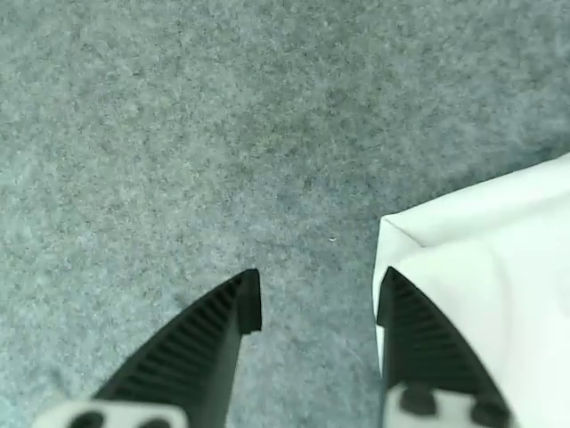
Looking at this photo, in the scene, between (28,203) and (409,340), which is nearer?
(409,340)

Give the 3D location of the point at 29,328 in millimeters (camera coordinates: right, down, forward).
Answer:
(-134, 60, 213)

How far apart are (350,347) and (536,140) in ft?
0.417

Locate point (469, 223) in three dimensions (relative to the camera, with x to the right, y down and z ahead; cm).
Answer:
(8.5, 0.4, 18.3)

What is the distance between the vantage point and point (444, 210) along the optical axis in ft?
0.607

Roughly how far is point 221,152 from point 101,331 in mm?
112

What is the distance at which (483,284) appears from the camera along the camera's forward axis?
17.0 centimetres

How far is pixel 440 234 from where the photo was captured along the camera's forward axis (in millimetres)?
185

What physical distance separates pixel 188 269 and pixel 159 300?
22 millimetres

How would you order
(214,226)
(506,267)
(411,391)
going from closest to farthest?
1. (411,391)
2. (506,267)
3. (214,226)

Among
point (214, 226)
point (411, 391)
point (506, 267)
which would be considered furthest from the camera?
point (214, 226)

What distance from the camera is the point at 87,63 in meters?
0.204

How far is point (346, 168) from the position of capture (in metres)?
0.191

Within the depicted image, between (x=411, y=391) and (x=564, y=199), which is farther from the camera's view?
(x=564, y=199)

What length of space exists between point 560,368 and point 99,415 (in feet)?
0.622

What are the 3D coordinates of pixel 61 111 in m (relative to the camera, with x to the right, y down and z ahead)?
(-0.113, -0.053, 0.207)

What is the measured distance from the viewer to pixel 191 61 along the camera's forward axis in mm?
198

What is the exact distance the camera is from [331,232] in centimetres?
19.3

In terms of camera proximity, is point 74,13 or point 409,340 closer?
point 409,340

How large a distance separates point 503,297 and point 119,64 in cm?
20.9

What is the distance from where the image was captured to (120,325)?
0.682 feet

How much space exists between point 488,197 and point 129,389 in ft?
0.543

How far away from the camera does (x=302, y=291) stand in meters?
0.196
